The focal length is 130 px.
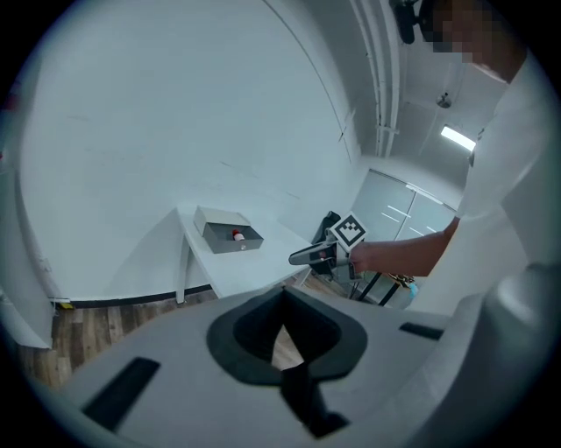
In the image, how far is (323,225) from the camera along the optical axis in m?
2.27

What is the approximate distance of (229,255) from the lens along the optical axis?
0.45m

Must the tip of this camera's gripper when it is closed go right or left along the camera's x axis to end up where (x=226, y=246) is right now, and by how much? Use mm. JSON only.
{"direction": "left", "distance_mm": 200}

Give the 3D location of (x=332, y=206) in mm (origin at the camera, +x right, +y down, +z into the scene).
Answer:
(900, -304, 2211)

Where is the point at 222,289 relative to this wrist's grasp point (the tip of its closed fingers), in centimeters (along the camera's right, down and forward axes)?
(-16.2, 12.0, 19.9)

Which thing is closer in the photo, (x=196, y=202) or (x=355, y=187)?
(x=196, y=202)

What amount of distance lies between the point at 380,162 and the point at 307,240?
2.13 metres

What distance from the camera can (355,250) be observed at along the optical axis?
0.871 feet

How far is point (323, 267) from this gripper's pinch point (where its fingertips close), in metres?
0.23

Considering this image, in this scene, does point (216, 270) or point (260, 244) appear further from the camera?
point (260, 244)

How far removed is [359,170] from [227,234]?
2732mm

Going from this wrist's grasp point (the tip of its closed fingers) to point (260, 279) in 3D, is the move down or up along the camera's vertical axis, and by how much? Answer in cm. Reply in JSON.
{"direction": "down", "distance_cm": 13.2}

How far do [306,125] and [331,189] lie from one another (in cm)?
111.7

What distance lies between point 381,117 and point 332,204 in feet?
4.97

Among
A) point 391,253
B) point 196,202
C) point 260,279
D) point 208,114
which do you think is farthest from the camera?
point 196,202

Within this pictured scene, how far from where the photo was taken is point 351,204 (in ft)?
7.80

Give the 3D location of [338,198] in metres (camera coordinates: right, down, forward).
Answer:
(1.052, -0.462, 2.279)

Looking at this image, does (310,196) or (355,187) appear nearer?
(310,196)

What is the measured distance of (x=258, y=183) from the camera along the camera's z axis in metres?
0.90

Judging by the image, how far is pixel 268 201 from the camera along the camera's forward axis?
3.469 feet

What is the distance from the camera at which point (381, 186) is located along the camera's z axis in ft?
6.93

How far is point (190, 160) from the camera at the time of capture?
20.89 inches

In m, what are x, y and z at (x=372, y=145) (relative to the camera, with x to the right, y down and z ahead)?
(1.856, -1.593, 2.157)

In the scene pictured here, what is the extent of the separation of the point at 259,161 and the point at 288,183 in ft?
1.26

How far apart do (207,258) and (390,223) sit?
2798 mm

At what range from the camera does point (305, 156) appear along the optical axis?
1.11m

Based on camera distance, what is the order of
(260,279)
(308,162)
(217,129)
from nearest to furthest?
1. (260,279)
2. (217,129)
3. (308,162)
